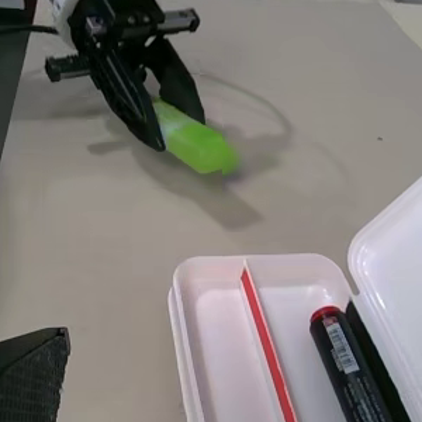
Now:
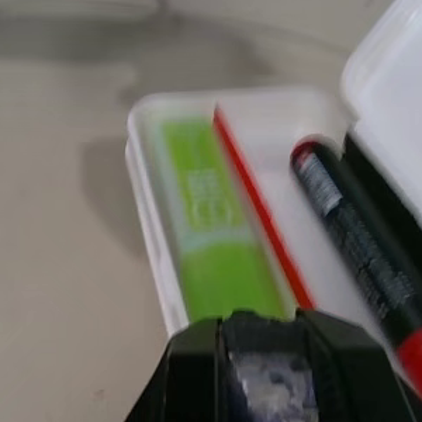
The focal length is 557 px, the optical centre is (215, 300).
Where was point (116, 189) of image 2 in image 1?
[156, 332]
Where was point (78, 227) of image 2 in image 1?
[124, 368]
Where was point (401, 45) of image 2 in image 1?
[399, 236]
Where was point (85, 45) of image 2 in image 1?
[134, 177]
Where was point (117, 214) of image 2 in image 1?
[157, 358]
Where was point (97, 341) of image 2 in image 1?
out of view
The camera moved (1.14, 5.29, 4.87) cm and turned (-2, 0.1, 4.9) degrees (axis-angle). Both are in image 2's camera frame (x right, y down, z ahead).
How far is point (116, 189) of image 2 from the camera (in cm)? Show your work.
Same point in image 1: (156, 332)
Lens distortion: small
With the camera's turn undone = (156, 332) rotated by (2, -0.1, -4.9) degrees = (157, 318)
Parallax in y = 318 - 189 = 129 px
Pixels from centre = 318 - 300 = 18 px
Depth = (focal length * move down - pixels from centre * move ahead) / parallax = (557 * 5.29 - 18 * 4.87) / 129 = (2946.53 - 87.66) / 129 = 2858.87 / 129 = 22.2 cm
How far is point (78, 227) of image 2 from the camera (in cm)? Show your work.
Same point in image 1: (124, 368)
Lens distortion: small
With the camera's turn undone = (124, 368) rotated by (2, -0.1, -4.9) degrees = (129, 356)
Parallax in y = 356 - 227 = 129 px
Pixels from centre = 356 - 300 = 56 px
Depth = (focal length * move down - pixels from centre * move ahead) / parallax = (557 * 5.29 - 56 * 4.87) / 129 = (2946.53 - 272.72) / 129 = 2673.81 / 129 = 20.7 cm
